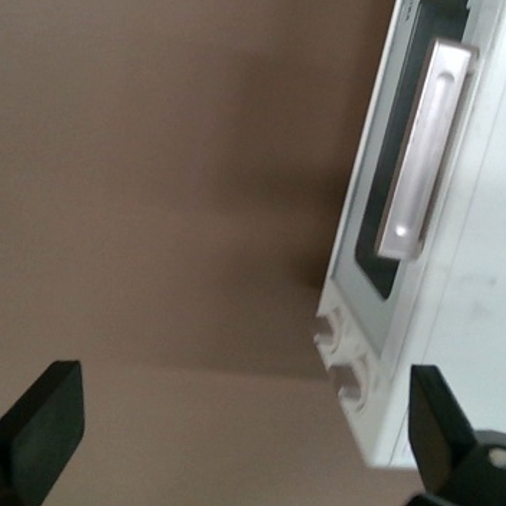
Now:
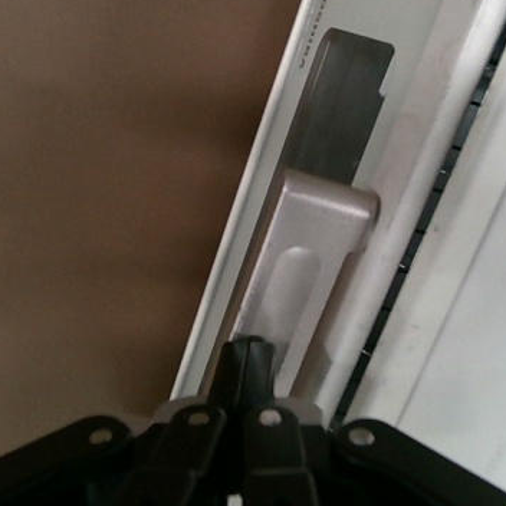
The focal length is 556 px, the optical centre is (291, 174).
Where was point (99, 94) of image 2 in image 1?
[278, 56]
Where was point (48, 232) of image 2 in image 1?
[248, 149]
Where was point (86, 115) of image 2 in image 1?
[270, 70]
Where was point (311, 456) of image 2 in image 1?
on the gripper
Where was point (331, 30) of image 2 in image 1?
out of view
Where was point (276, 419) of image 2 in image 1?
on the gripper
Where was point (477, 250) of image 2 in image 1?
out of view
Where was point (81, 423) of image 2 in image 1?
on the gripper
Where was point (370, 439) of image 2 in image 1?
on the gripper
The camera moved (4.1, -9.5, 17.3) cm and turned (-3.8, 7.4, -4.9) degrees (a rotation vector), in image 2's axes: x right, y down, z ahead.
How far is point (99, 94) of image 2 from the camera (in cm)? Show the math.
In image 1: (278, 56)
Lens distortion: small
Corrected for the turn = (278, 56) rotated by (3.8, -7.4, 4.9) degrees = (217, 12)
Shift in x = 217 − 99 = 118 px
Pixels from centre = 217 − 291 = -74 px
Depth = (focal length × move right − pixels from centre × move ahead) ÷ shift = (556 × 4.1 − (-74) × 17.3) ÷ 118 = (2279.6 − (-1280.2)) ÷ 118 = 3559.8 ÷ 118 = 30.2 cm
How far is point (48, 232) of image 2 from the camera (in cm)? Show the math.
In image 1: (248, 149)
Lens distortion: small
Corrected for the turn = (248, 149) rotated by (3.8, -7.4, 4.9) degrees = (178, 104)
Shift in x = 178 − 48 = 130 px
Pixels from centre = 178 − 291 = -113 px
Depth = (focal length × move right − pixels from centre × move ahead) ÷ shift = (556 × 4.1 − (-113) × 17.3) ÷ 130 = (2279.6 − (-1954.9)) ÷ 130 = 4234.5 ÷ 130 = 32.6 cm
